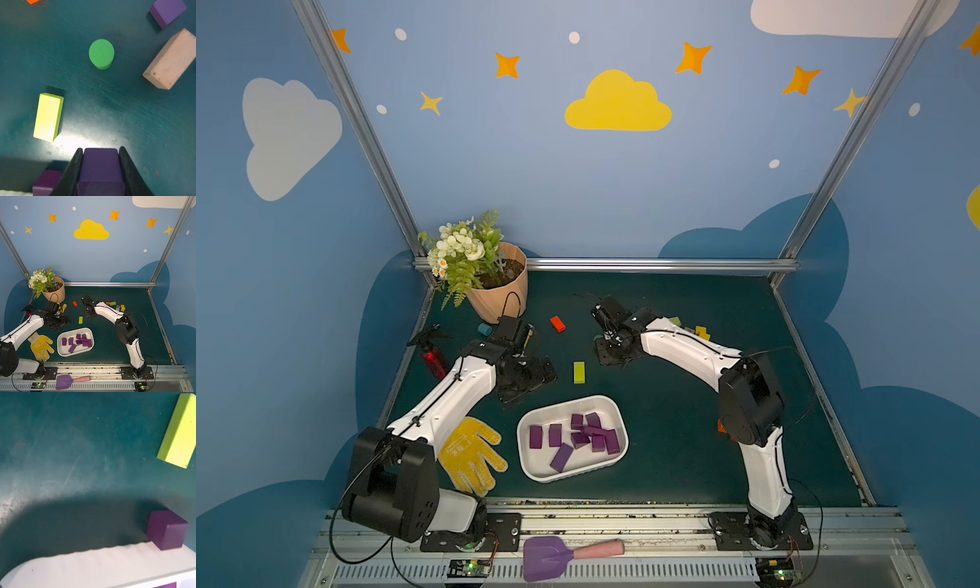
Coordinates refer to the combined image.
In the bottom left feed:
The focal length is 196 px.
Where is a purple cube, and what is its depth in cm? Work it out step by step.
Location: (166, 530)
Edges: (160, 549), (172, 511)
Span in pixels = √((172 − 160)² + (549 − 511)²) = 40 px
Physical span ≈ 4.1 cm
Depth = focal length × physical span ÷ span in pixels = 196 × 4.1 ÷ 40 = 20.1 cm
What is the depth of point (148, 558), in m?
0.190
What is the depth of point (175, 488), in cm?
22.2
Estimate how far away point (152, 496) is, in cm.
21.2
